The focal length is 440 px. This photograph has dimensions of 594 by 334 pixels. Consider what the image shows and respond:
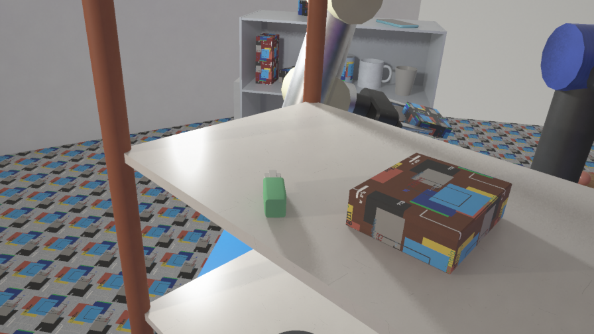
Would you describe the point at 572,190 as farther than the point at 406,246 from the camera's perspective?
Yes

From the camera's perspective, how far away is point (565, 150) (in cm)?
61.0

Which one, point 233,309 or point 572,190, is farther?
point 233,309

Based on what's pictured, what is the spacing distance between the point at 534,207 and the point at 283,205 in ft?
0.59

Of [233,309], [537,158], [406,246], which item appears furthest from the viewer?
[537,158]

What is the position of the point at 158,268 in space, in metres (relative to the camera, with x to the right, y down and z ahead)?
(-0.696, 0.512, 2.213)

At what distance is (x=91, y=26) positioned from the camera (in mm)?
318

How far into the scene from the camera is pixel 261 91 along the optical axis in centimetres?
158.3

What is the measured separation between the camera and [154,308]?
443mm

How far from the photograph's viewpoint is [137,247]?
1.325 feet

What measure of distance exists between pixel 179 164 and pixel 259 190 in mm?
77

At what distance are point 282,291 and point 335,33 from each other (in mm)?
450

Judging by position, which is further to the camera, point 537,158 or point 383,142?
point 537,158

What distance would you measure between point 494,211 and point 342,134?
0.603ft

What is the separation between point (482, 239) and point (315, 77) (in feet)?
0.96

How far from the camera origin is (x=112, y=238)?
2431 mm

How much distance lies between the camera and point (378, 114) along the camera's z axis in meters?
0.83

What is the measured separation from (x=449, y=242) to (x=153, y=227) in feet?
8.22

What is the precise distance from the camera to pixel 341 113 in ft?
1.60

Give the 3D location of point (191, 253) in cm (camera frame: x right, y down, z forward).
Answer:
(-55.9, 46.1, 234.0)

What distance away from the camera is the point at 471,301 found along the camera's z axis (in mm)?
220

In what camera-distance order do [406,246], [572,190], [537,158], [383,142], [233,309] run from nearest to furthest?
1. [406,246]
2. [572,190]
3. [383,142]
4. [233,309]
5. [537,158]

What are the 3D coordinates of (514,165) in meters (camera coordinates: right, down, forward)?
(0.188, -0.001, 0.379)
